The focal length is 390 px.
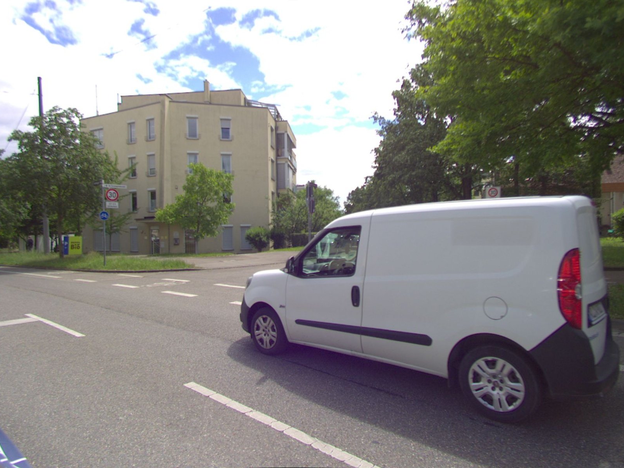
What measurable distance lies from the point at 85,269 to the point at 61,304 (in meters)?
9.83

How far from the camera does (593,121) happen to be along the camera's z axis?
344 inches

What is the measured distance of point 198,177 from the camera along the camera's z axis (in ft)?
83.8

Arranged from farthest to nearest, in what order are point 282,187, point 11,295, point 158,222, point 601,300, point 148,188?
1. point 282,187
2. point 148,188
3. point 158,222
4. point 11,295
5. point 601,300

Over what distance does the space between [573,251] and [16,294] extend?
13.2 meters

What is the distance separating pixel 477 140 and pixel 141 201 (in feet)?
96.1

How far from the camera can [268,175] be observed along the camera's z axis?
3370 centimetres

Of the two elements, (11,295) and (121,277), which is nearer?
(11,295)

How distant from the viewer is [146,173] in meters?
31.8

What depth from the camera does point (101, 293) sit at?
1070cm

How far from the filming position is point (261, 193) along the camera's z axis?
33.3 meters

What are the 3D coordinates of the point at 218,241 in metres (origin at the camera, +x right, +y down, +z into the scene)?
(-7.80, 0.59, 32.18)

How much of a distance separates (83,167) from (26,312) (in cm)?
1515

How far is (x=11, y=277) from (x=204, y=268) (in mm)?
7991

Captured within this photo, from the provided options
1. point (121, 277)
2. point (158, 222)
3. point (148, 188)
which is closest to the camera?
point (121, 277)

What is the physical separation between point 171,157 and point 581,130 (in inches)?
1111

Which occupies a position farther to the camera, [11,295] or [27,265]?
[27,265]

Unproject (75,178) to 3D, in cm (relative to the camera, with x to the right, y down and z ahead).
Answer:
(-1226, -280, 1966)

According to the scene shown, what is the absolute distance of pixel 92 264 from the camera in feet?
59.6

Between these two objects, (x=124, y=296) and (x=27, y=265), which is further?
(x=27, y=265)

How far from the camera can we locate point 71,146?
21.4 metres

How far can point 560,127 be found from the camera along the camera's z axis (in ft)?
29.8

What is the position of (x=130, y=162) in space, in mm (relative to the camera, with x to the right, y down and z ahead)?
(-15690, -5962, 32856)
